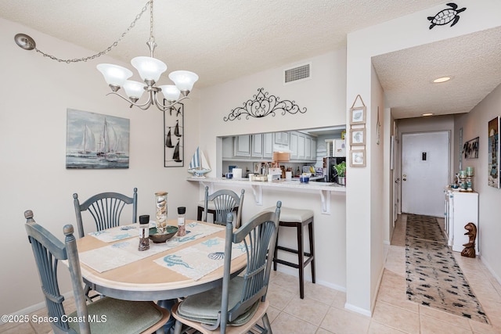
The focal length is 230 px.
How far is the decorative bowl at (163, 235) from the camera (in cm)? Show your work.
Edges: (148, 234), (177, 231)
True size ≈ 19.3 cm
Size in the image = sqrt((177 - 148)^2 + (234 - 231)^2) = 29 px
Distance = focal length * true size / size in the image = 230 * 19.3 / 29 = 153.1 cm
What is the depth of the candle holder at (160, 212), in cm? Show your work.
Edges: (161, 191), (161, 233)
True size ≈ 29.5 cm
Size in the image = 233 - 191 = 42 px
Distance = focal length * true size / size in the image = 230 * 29.5 / 42 = 161.5 cm
